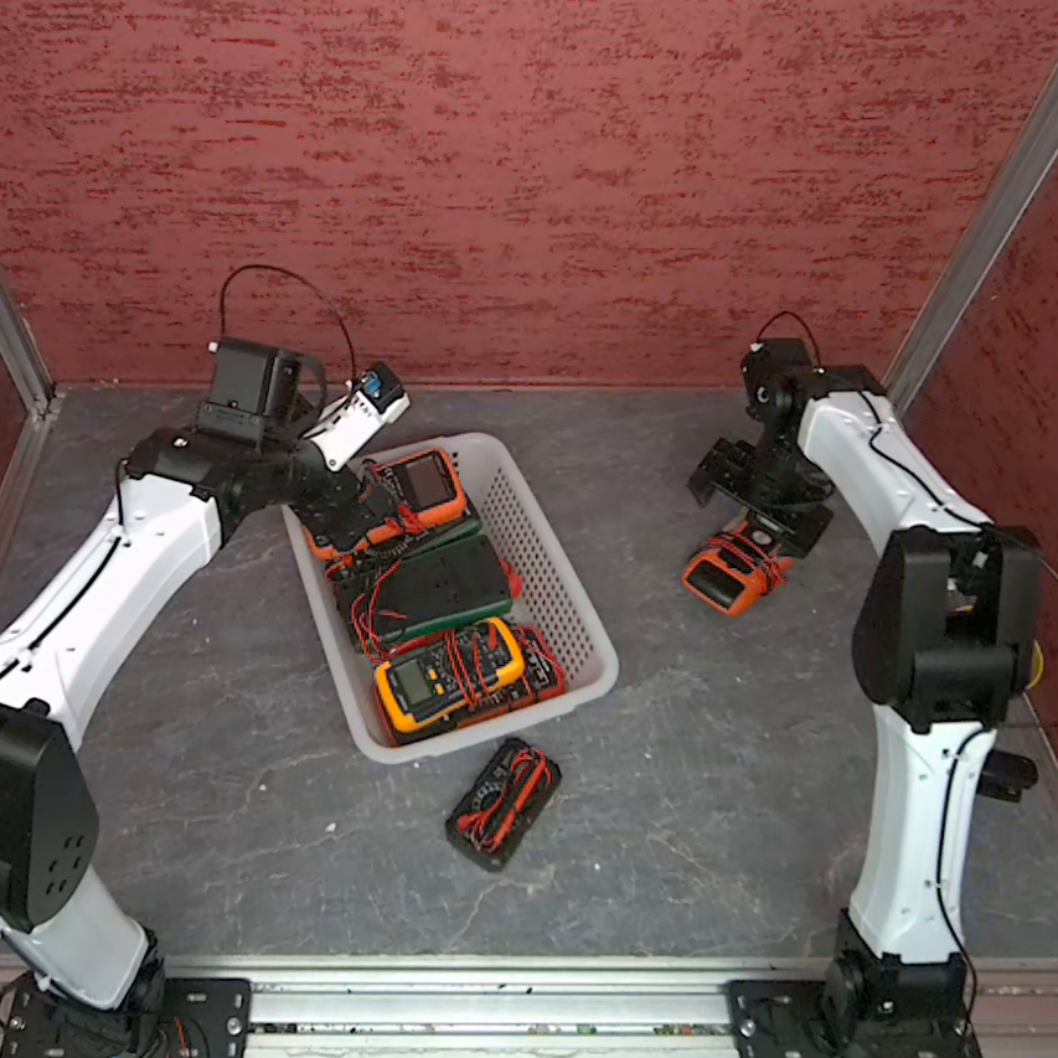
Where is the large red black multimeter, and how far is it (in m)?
(511, 665), 0.877 m
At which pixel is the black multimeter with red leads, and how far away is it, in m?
(514, 780), 0.858 m
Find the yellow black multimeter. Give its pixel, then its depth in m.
(427, 679), 0.879 m
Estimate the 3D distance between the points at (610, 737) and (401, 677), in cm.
23.0
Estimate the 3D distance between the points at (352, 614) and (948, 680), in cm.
51.6
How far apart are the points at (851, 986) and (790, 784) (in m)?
0.243
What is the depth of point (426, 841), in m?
0.857
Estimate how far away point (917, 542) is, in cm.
58.4
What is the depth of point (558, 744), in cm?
91.8
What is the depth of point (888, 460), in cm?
64.5
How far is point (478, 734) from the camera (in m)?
0.819
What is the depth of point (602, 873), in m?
0.841
